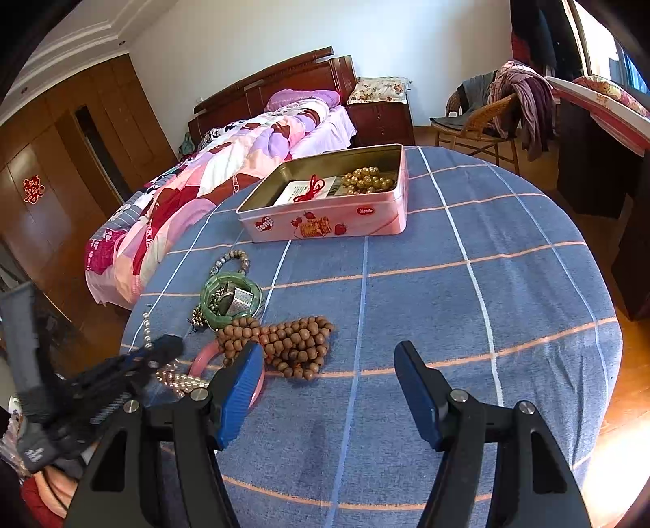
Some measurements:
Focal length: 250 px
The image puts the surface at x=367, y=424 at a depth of 130 mm.
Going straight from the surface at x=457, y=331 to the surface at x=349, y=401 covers 86 mm.
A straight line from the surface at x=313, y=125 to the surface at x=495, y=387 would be 1572 mm long.
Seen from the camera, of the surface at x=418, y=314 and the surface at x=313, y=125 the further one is the surface at x=313, y=125.
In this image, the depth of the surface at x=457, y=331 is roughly 151 mm.
